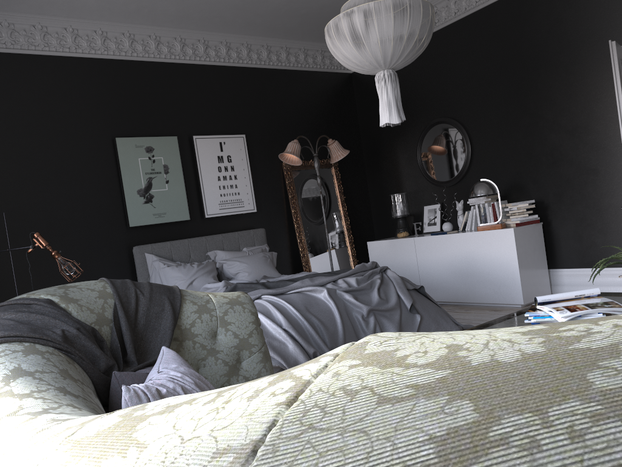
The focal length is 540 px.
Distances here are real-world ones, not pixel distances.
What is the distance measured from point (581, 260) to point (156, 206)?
16.2 ft

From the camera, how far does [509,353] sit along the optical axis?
0.32m

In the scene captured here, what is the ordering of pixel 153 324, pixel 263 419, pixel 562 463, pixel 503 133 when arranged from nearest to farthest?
pixel 562 463 → pixel 263 419 → pixel 153 324 → pixel 503 133

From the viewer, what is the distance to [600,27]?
5452 mm

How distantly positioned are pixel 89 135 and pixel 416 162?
14.2ft

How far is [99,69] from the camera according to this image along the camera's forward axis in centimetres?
627

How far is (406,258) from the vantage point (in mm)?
7186

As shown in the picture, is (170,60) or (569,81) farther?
(170,60)

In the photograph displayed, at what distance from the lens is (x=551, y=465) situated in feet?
0.76

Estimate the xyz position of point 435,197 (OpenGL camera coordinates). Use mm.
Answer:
(1735, 644, -7486)

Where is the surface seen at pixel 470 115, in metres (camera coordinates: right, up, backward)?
(2.03, 1.63, -6.84)

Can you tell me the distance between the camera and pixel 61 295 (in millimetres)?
2028

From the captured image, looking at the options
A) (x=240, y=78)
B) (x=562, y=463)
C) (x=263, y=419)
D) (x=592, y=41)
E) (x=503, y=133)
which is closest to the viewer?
(x=562, y=463)

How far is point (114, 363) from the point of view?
1850 mm

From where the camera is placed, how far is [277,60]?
7648 millimetres

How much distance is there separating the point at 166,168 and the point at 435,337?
6.58 meters

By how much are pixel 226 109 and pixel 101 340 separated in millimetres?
5639

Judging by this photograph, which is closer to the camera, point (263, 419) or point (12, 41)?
point (263, 419)

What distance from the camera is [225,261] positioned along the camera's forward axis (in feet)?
21.2

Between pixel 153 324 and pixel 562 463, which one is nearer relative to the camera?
pixel 562 463

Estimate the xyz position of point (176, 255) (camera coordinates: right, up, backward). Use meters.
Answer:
(-1.62, -0.14, -6.49)

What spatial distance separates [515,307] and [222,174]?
3943 millimetres

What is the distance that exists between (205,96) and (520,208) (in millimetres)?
4149
